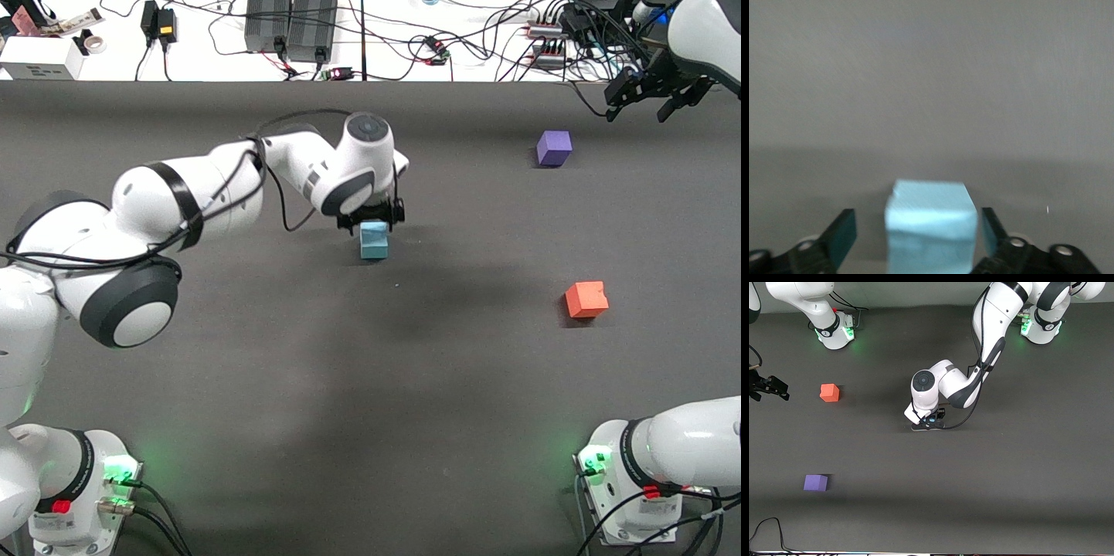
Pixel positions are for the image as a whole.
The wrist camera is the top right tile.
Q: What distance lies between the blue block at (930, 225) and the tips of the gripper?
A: Around 2.5 centimetres
